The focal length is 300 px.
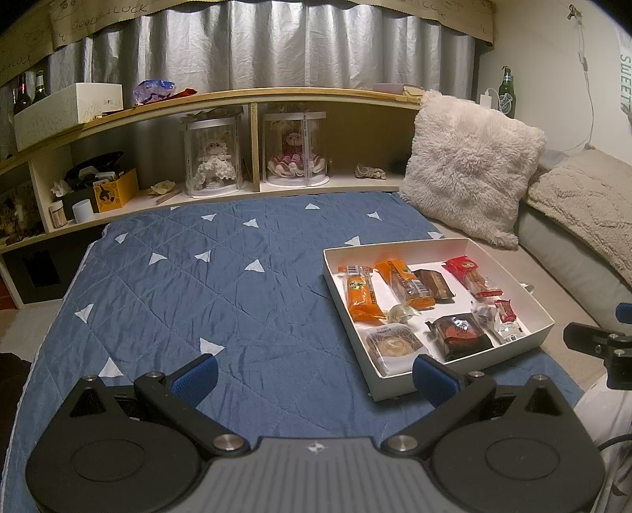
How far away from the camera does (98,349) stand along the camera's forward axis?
33.8cm

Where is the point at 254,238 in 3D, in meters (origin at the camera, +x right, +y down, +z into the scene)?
(-0.126, -0.101, 0.598)

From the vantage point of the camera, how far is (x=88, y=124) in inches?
20.33

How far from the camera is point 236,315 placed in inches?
17.25

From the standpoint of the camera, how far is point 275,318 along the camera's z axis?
1.449 feet

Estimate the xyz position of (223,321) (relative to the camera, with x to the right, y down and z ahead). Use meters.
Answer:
(-0.136, 0.051, 0.424)

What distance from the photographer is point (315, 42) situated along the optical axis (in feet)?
2.618

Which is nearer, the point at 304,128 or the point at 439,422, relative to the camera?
the point at 439,422

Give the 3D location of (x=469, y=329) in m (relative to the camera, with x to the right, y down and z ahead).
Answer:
(0.219, 0.059, 0.375)

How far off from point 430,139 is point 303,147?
0.349m

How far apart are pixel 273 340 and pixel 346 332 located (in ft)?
0.344

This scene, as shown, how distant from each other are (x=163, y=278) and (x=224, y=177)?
407mm

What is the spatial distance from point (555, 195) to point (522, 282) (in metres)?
0.260

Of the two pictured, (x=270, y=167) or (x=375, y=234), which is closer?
(x=375, y=234)

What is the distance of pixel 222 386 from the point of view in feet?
1.099

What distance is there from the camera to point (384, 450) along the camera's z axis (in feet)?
0.194

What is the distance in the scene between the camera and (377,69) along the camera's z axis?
34.65 inches

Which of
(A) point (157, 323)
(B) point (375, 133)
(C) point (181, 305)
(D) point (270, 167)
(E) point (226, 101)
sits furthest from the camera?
(B) point (375, 133)

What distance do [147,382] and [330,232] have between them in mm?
581

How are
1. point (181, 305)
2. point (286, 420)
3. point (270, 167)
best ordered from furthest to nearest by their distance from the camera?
point (270, 167)
point (181, 305)
point (286, 420)

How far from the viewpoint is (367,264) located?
21.39 inches

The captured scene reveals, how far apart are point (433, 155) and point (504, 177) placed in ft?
0.652
